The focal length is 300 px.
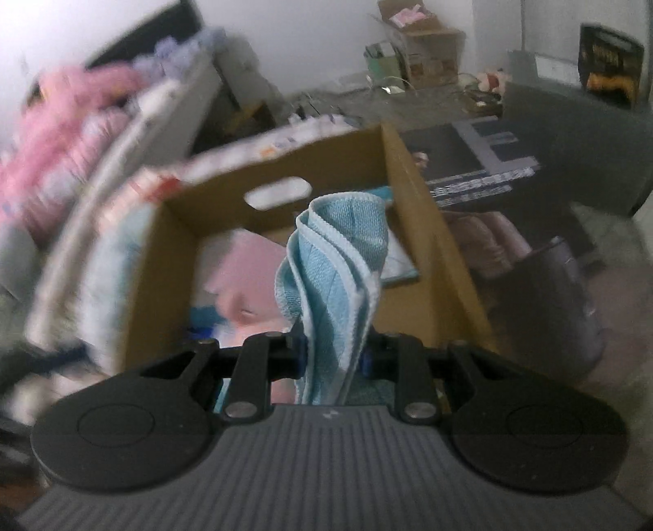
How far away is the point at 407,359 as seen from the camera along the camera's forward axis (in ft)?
0.26

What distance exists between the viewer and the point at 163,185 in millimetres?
519

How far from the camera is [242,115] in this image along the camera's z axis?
1.44 m

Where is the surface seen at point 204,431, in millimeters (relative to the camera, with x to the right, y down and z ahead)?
(-25, 34, 48)

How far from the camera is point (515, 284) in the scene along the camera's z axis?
0.31 m

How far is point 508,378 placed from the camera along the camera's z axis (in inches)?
2.66

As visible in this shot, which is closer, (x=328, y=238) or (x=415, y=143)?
(x=328, y=238)

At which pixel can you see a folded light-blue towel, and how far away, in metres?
(334, 286), 0.114 metres

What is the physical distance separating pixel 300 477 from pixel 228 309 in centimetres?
20.2

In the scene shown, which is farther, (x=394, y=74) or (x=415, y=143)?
(x=394, y=74)

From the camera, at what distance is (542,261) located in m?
0.32

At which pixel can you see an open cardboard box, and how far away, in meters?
[408,184], 0.251 meters

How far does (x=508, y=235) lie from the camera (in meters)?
0.35

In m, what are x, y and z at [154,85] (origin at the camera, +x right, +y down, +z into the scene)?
(-0.882, -0.836, 1.152)

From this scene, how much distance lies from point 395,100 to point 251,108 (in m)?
0.76

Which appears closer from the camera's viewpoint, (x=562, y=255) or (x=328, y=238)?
(x=328, y=238)

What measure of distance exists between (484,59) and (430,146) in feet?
3.34

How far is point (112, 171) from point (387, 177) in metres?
0.74

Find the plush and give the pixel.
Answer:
(240, 294)

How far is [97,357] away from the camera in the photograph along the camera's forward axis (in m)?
0.24
